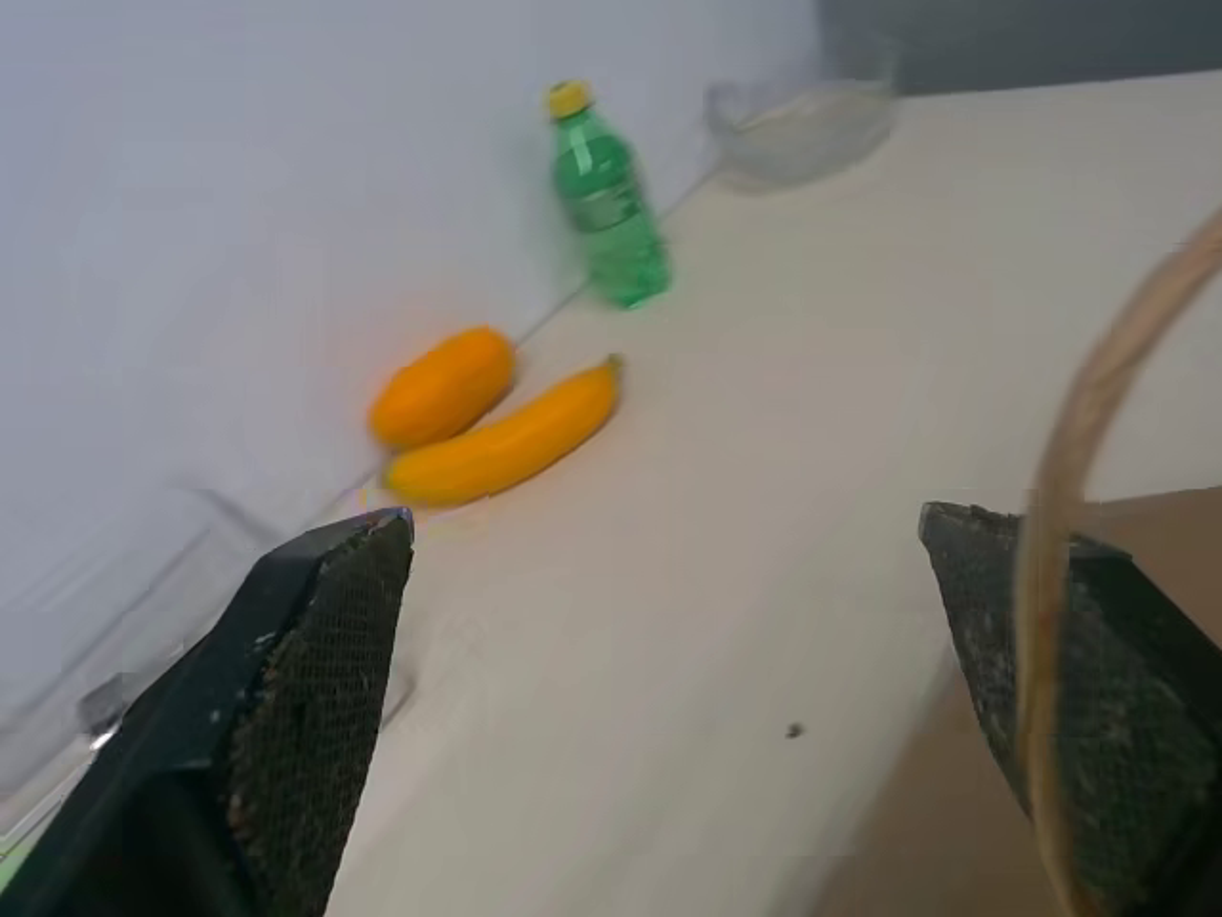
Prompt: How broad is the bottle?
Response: ~2.1 in

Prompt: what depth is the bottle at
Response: ~20.0 in

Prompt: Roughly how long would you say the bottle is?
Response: ~6.3 in

